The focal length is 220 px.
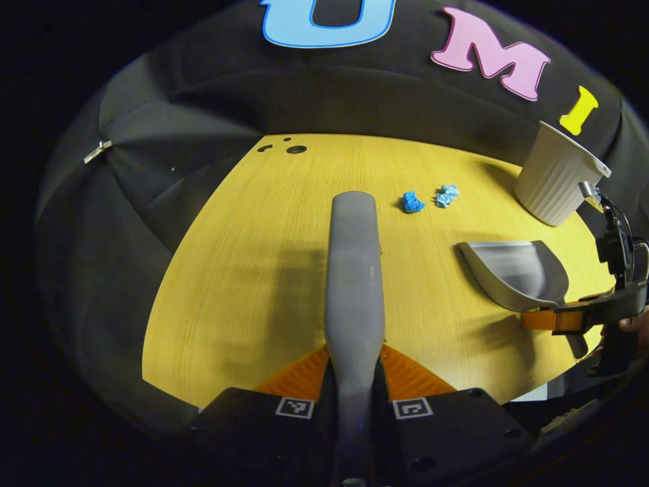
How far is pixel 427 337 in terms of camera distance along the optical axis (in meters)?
0.201

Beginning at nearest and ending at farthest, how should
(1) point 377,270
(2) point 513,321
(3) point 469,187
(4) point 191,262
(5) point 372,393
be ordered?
(5) point 372,393, (1) point 377,270, (2) point 513,321, (4) point 191,262, (3) point 469,187

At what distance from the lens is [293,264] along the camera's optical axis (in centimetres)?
27.8

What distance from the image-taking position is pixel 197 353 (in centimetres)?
19.5

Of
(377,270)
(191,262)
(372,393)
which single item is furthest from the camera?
(191,262)

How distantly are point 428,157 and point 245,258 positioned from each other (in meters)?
0.512

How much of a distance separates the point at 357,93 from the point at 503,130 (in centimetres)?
45.8

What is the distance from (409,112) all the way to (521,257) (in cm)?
49.3

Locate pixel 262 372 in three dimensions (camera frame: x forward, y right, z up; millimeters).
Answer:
(185, -71, -152)

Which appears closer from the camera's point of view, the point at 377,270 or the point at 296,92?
the point at 377,270

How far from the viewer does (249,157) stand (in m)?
0.493

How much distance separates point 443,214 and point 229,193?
0.404 metres

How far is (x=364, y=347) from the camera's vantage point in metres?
0.099

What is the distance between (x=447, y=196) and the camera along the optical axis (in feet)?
1.142

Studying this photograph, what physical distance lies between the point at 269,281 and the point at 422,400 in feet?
0.756

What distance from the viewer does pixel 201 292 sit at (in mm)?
250

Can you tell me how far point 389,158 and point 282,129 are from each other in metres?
0.332

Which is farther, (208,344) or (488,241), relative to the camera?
(488,241)

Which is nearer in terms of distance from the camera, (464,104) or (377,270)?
(377,270)

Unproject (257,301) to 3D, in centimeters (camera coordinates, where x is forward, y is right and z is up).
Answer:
(24.3, -8.2, -7.7)

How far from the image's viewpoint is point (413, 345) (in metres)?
0.196

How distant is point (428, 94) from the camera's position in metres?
0.382

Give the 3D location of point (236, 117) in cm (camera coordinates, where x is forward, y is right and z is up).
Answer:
(49.5, -27.2, 41.3)
